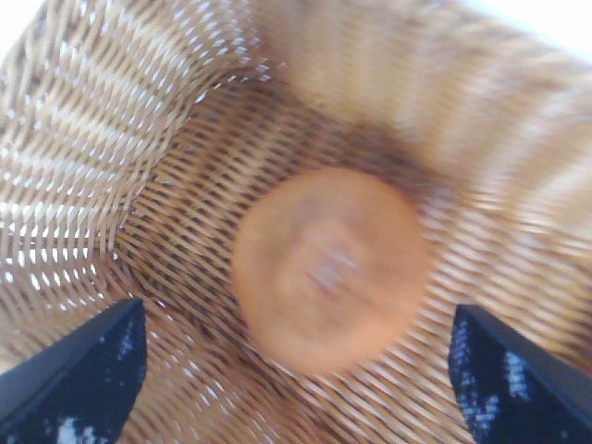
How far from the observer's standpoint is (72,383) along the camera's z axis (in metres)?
0.085

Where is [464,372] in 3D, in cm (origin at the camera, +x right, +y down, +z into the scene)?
(3.9, 3.8, 11.3)

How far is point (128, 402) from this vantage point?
0.110m

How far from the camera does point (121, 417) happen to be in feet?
0.351

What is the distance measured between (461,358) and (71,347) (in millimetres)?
86

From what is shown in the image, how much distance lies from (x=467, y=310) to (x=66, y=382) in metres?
0.087

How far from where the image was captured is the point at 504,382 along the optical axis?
9.6cm

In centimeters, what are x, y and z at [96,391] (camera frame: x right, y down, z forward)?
(-4.0, 3.6, 9.5)

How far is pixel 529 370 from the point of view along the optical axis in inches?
3.44

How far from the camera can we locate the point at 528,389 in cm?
8.7

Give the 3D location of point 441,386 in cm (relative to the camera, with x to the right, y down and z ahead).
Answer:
(6.3, 7.7, 21.2)

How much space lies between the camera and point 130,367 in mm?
111

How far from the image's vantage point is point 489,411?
10.2 cm

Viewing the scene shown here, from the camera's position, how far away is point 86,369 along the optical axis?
0.294 feet
